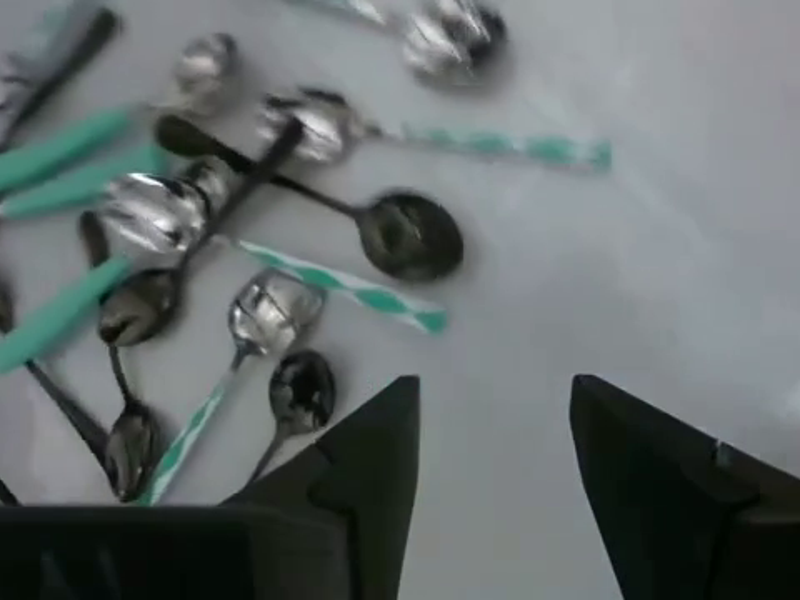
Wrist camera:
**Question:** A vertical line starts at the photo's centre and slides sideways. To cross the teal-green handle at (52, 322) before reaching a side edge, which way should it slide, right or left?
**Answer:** left

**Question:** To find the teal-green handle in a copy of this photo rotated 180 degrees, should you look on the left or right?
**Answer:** right

